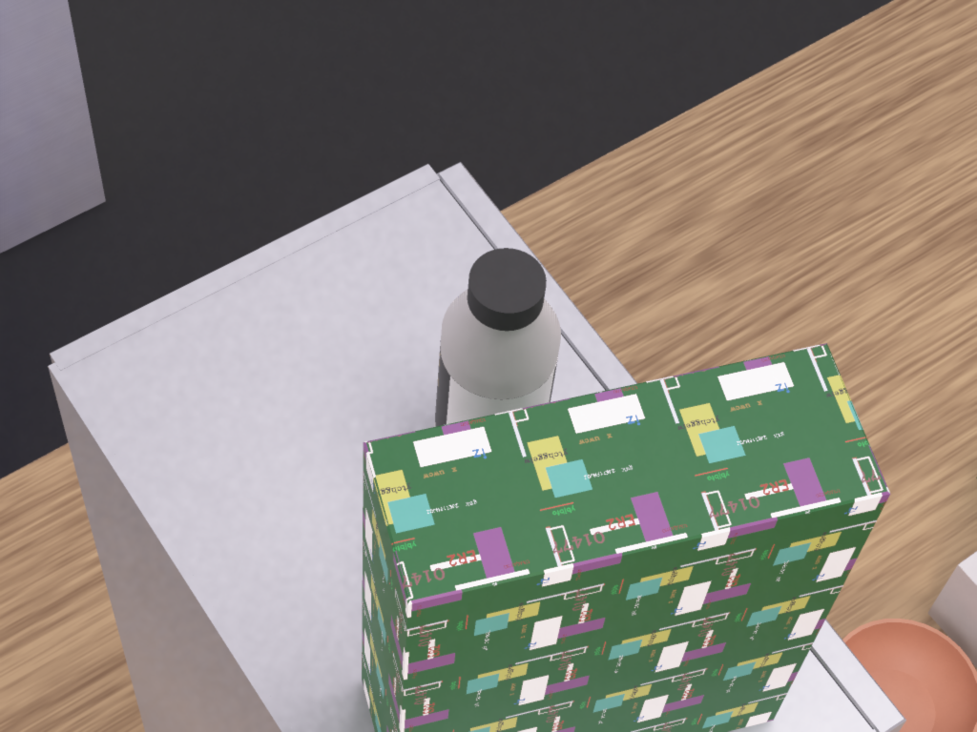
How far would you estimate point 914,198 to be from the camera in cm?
164.6

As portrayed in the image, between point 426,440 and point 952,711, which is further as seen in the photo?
point 952,711

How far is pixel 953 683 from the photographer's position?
1.406 metres

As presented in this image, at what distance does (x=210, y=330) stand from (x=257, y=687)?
6.78 inches

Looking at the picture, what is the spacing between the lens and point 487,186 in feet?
8.385

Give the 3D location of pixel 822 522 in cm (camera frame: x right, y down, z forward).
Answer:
(10.7, 5.0, 62.9)

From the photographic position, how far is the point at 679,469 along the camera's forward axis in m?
0.623

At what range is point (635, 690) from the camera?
720 millimetres

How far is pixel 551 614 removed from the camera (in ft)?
2.077

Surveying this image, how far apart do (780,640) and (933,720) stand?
735mm

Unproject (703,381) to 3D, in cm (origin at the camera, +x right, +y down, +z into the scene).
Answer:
(7.0, 0.5, 64.0)

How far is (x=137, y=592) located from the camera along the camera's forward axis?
0.965m

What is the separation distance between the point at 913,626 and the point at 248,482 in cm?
71.2

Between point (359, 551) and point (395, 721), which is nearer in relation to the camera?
point (395, 721)

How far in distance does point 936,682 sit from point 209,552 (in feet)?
2.468

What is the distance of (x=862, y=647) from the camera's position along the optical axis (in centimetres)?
141.5

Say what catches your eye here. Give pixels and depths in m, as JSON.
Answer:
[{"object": "box", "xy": [614, 553], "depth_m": 0.607}]
